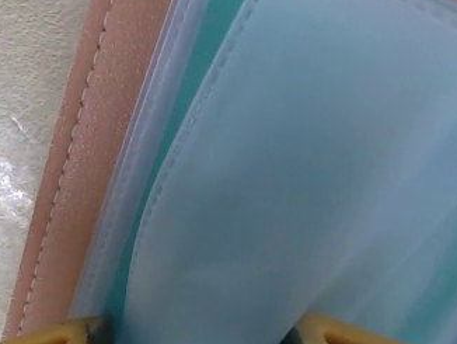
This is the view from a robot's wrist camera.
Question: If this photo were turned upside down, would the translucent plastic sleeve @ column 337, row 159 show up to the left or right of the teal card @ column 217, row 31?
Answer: Left

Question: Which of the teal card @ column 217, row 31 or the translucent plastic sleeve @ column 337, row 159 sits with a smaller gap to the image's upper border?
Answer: The teal card

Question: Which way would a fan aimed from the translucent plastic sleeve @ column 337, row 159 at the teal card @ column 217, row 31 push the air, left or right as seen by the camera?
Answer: Left

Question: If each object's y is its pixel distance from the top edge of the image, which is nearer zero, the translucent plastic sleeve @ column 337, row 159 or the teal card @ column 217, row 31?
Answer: The teal card

